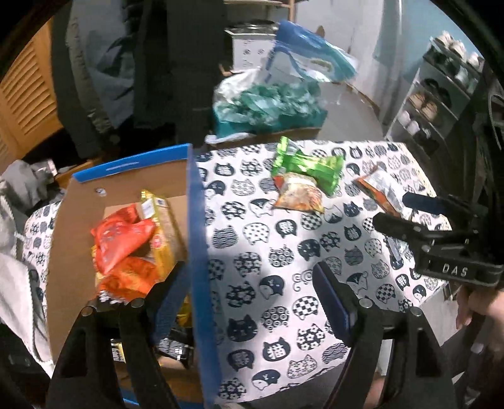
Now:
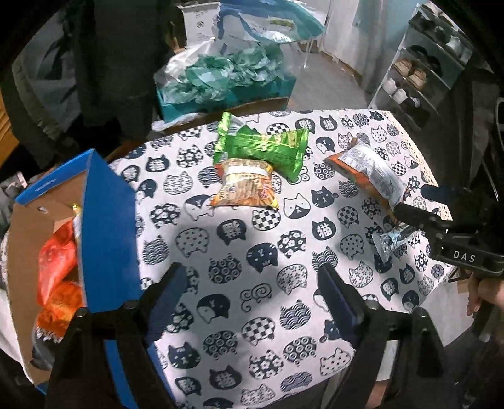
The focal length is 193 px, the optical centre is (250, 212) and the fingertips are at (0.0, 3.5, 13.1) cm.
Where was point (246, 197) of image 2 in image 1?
[298, 202]
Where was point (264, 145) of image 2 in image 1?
[313, 165]
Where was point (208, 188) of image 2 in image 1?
[267, 194]
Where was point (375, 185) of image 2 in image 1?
[391, 201]
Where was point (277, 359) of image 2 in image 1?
[320, 332]
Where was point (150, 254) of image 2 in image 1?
[221, 239]
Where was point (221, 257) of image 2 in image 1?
[278, 247]
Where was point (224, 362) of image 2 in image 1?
[277, 334]
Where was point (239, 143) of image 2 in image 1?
[296, 161]
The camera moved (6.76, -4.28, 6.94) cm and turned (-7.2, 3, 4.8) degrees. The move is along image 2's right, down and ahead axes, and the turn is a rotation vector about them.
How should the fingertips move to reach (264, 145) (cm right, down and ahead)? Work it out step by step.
Same point in image 1: (313, 165)
Lens distortion: too large to triangulate
Depth by eye ≈ 24.1 cm
Right of the camera ≈ 1.8 cm
Down from the camera ≈ -8.7 cm
From the fingertips = (right, down, depth) - fingertips = (1.8, -8.7, 24.1) - (0.0, 3.5, 13.1) = (1.8, -12.2, 11.0) cm
Between the fingers? no
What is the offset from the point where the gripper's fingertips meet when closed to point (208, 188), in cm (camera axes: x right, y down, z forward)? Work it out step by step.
Same point in image 1: (267, 194)
Lens distortion: small
With the camera's turn undone = (267, 194) rotated by (7.2, -3, -4.8) degrees = (254, 168)
Disparity in x = 254 - 208 = 46 px
Pixels from centre = 254 - 250 = 4 px
Depth = (focal length × move right - pixels from centre × move ahead) / disparity = (193 × 6.76 - 4 × 6.94) / 46 = (1304.68 - 27.76) / 46 = 1276.92 / 46 = 27.8 cm
Right of the camera = (x - centre x) × depth / focal length = (208 - 250) × 27.8 / 193 = -6.0 cm
Down from the camera = (y - centre y) × depth / focal length = (188 - 212) × 27.8 / 193 = -3.5 cm
From the fingertips = (right, down, depth) - fingertips = (-6.0, -3.5, 27.8) - (0.0, 3.5, 13.1) = (-6.0, -7.0, 14.7) cm
Between the fingers? no
